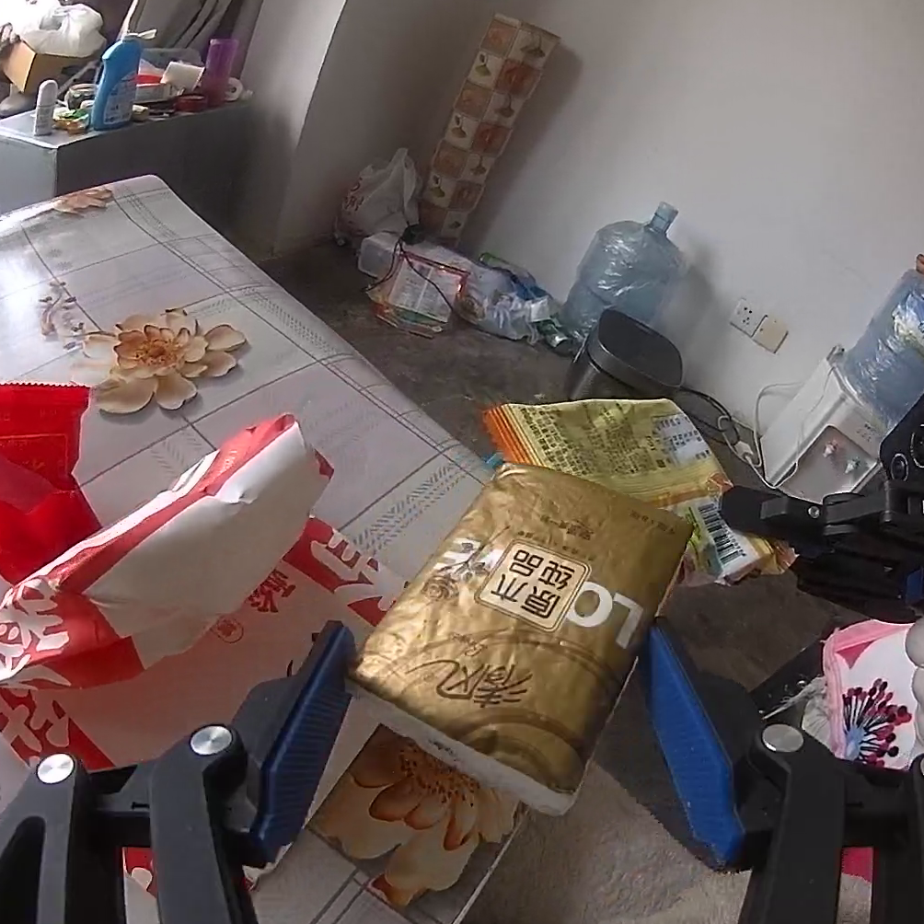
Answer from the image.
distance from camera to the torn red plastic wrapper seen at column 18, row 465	7 inches
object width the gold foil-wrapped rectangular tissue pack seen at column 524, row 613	2 inches
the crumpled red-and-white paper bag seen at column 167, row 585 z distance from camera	5 inches
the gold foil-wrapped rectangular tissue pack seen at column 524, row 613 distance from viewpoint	5 inches
